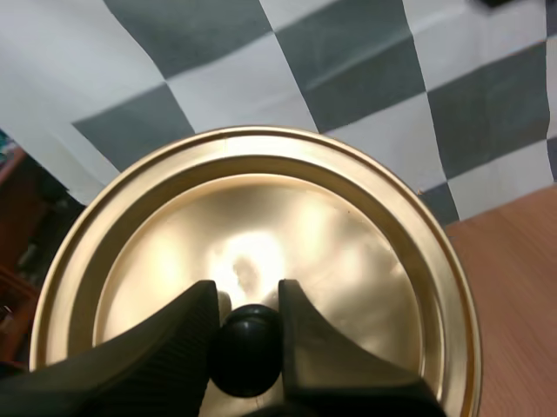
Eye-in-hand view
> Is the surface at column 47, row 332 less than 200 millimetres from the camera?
yes
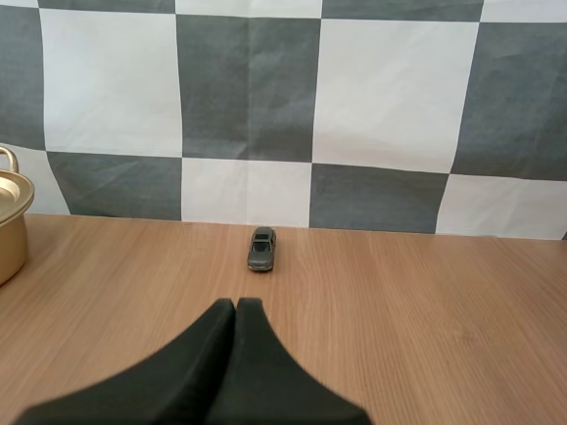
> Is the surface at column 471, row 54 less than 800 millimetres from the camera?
yes
